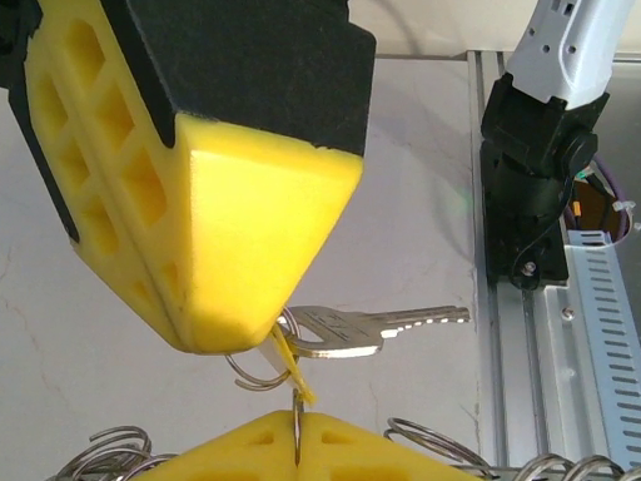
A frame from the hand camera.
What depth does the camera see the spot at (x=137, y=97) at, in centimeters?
The camera is 6.8 cm from the spot at (x=137, y=97).
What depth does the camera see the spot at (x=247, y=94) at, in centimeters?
The camera is 7.2 cm from the spot at (x=247, y=94).
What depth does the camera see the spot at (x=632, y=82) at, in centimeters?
The camera is 65.6 cm from the spot at (x=632, y=82).
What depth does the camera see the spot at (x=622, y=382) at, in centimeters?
The camera is 39.5 cm from the spot at (x=622, y=382).
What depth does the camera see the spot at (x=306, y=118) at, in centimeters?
The camera is 7.9 cm from the spot at (x=306, y=118).
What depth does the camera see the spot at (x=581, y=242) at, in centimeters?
The camera is 48.9 cm from the spot at (x=581, y=242).
